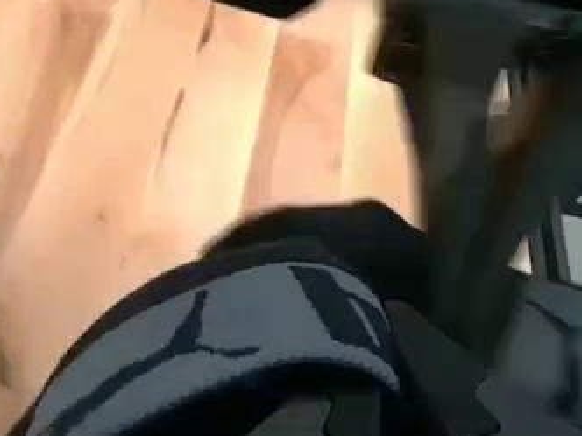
Please compute the straight-line distance between the point at column 572, row 48 and the point at column 446, row 149. Use centimeters. Leave out the unit.
=> 3.5
What's the range from the camera to the point at column 572, row 48, in centimeters? Leave out the unit.
=> 12.3
Q: distance between the point at column 114, row 188 and the point at column 353, row 139, in centimeters? Leave out the unit.
=> 12.3
Distance from the point at column 475, row 79 to the point at column 218, row 62, in centimeters? Leave out the unit.
=> 21.3
camera to the point at column 446, row 149 distance pls
Use centimeters. Leave out the unit.
=> 13.5
Estimate depth: the point at column 114, row 188. Use centimeters. Leave out the unit.
=> 26.3
What's the camera's distance to the point at column 218, row 62, in centimeters? Leave out the unit.
=> 31.8
